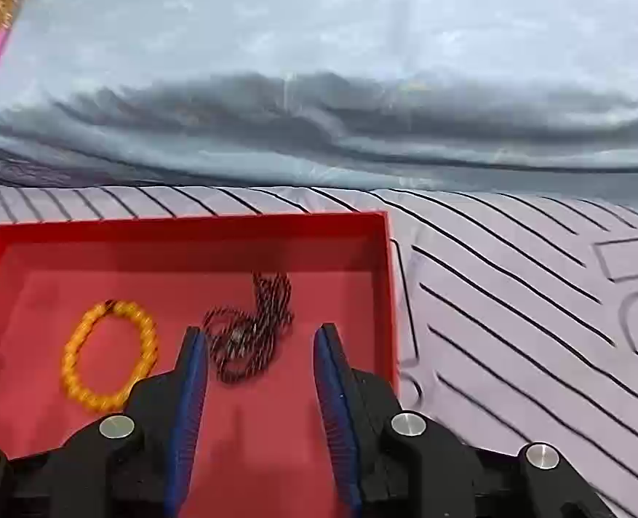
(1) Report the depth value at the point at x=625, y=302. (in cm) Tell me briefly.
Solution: Somewhere near 22.1 cm.
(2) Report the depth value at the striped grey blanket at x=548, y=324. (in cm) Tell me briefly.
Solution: Somewhere near 22.0 cm.
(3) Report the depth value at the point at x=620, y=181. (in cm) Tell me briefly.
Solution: Somewhere near 33.2 cm.
